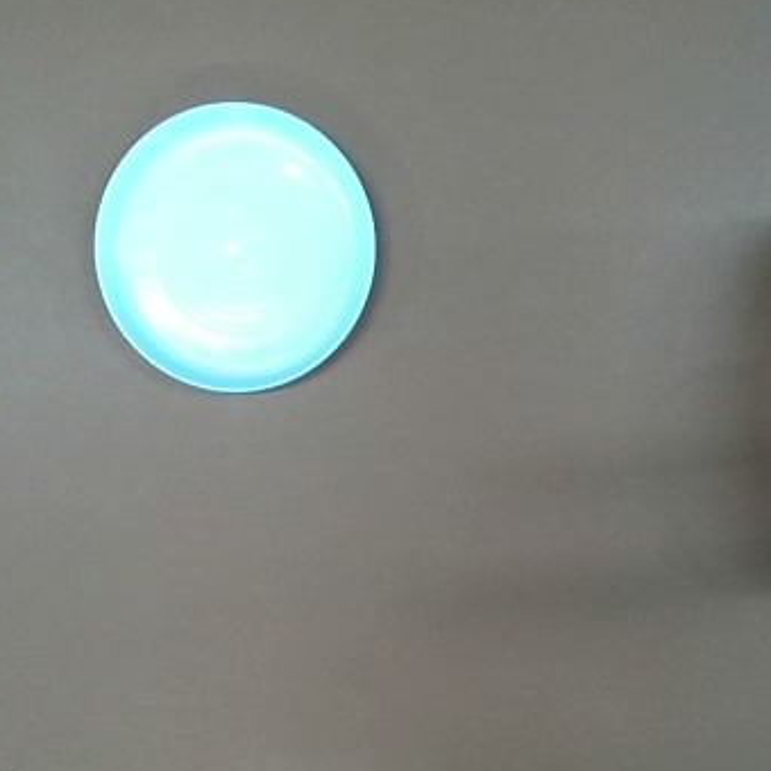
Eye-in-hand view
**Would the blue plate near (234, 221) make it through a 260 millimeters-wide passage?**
yep

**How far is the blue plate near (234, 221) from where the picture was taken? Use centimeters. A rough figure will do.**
58

